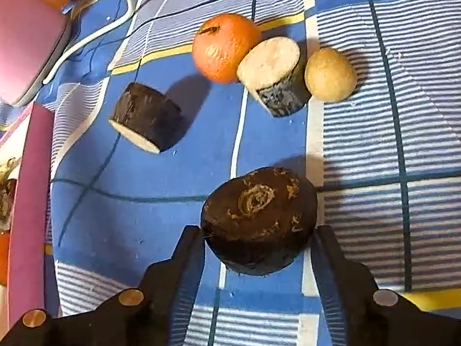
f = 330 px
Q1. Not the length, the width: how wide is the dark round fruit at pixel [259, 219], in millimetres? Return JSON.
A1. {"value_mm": 42}

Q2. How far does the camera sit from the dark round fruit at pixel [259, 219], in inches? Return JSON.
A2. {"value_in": 4.3}

